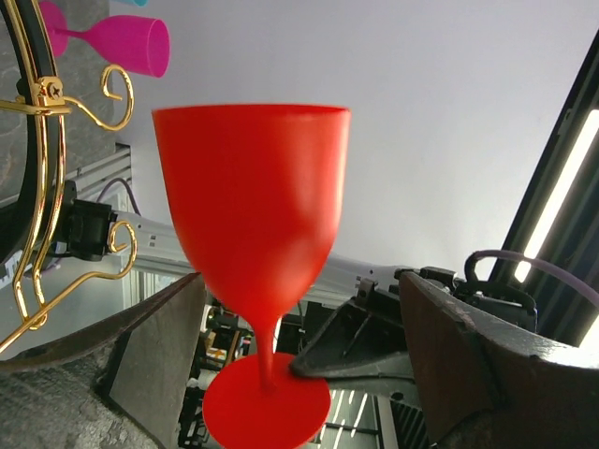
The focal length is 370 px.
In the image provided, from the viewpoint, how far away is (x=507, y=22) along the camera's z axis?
680 millimetres

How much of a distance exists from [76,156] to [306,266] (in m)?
0.653

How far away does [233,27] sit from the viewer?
711 mm

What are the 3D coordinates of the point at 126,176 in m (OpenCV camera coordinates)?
(-0.417, -0.111, 0.847)

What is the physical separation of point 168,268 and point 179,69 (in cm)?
47.9

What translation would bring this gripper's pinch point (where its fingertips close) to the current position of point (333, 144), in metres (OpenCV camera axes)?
(0.014, -0.052, 0.001)

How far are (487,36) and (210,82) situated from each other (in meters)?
0.555

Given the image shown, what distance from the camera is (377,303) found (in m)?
0.288

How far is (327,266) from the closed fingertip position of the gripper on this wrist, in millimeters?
370

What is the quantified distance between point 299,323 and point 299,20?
2.745ft

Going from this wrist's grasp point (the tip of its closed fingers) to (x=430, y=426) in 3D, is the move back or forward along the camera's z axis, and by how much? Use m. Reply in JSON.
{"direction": "back", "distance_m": 0.040}

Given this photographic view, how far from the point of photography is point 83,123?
2.166 feet

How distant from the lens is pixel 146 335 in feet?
0.301

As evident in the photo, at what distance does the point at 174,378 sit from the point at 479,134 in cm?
81.4

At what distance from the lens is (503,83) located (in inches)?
28.58

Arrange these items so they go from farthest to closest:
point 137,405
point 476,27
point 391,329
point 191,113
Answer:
point 476,27, point 391,329, point 191,113, point 137,405

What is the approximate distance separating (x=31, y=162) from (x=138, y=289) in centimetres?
93.3

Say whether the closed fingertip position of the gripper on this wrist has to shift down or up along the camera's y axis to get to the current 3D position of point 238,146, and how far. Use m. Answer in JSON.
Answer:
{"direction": "up", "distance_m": 0.048}

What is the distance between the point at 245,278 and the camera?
0.164 meters

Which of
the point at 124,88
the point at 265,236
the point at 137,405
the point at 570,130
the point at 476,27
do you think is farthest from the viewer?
the point at 570,130

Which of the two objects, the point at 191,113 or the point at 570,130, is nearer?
the point at 191,113

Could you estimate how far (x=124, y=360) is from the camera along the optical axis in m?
0.080

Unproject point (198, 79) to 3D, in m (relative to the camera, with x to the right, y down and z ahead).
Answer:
(-0.223, -0.301, 0.758)

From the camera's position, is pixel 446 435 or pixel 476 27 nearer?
pixel 446 435

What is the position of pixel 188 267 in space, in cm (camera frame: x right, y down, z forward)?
(-29.9, 11.3, 93.1)

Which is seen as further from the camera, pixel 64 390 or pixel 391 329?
pixel 391 329

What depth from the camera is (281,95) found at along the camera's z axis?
76.2 centimetres
